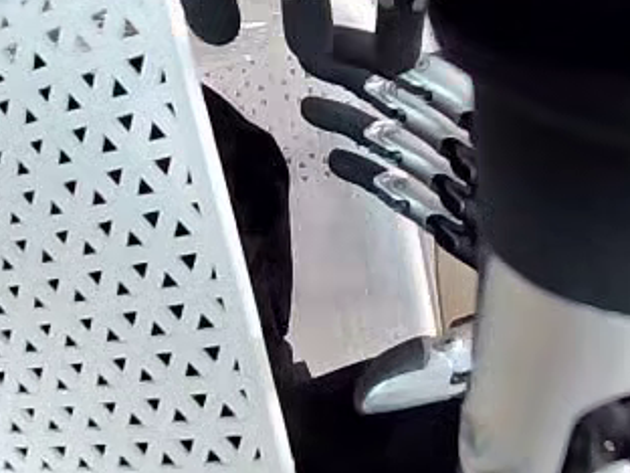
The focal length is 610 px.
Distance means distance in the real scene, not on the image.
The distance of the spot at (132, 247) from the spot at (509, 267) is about 113 mm.
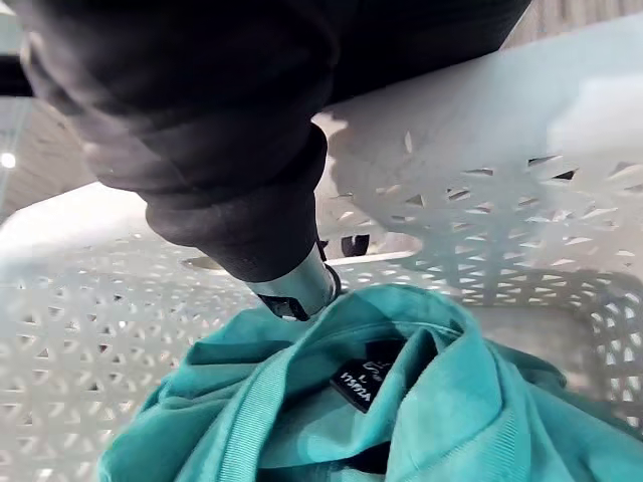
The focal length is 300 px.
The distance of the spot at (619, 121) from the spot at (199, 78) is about 88 mm.
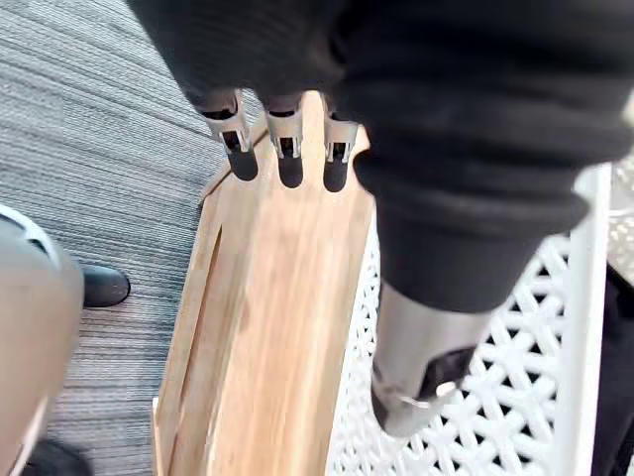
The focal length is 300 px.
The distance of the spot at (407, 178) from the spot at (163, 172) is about 577 mm.
